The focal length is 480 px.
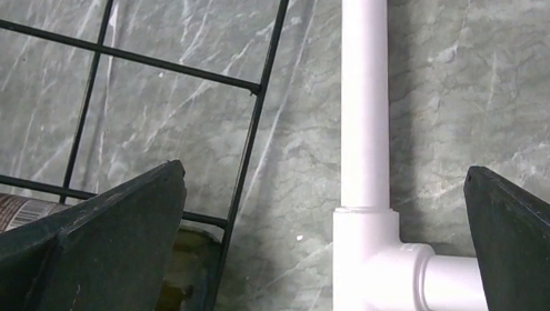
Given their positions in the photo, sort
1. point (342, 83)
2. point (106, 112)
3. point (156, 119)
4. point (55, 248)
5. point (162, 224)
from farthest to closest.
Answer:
point (106, 112), point (156, 119), point (342, 83), point (162, 224), point (55, 248)

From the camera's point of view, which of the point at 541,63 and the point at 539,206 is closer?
the point at 539,206

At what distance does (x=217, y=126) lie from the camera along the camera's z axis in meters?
0.345

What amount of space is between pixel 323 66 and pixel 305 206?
0.086 meters

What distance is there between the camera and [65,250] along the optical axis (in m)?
0.090

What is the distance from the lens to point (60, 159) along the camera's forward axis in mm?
469

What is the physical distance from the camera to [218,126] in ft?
1.130

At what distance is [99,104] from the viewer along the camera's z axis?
43.9cm

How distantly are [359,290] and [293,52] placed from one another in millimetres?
154

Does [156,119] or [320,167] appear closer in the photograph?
[320,167]

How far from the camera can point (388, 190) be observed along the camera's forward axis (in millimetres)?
241

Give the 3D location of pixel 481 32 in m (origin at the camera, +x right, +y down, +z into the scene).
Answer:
(0.106, -0.062, 0.231)

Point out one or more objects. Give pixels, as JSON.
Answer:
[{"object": "rack", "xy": [100, 46]}]

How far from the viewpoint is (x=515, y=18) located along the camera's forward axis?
0.724 ft

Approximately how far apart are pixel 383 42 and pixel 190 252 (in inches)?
6.06

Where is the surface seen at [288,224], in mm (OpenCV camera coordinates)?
(9, 42, 300)

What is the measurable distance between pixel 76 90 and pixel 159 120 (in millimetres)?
126

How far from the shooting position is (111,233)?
107 millimetres
